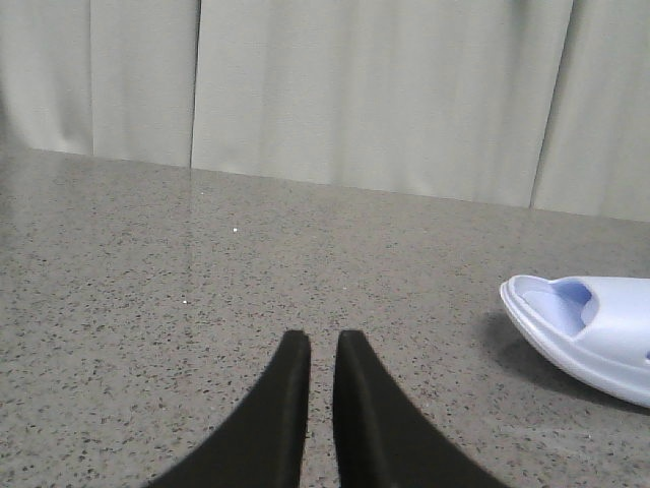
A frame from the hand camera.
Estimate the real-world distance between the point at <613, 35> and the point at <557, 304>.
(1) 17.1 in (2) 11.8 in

(1)

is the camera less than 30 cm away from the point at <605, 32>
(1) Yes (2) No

(2)

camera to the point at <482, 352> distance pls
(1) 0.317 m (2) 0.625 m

(1)

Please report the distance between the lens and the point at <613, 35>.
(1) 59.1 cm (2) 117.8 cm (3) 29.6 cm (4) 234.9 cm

(1)

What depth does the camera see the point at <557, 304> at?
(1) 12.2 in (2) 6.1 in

(1)

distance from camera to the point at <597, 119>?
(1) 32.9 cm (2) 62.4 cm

(2)

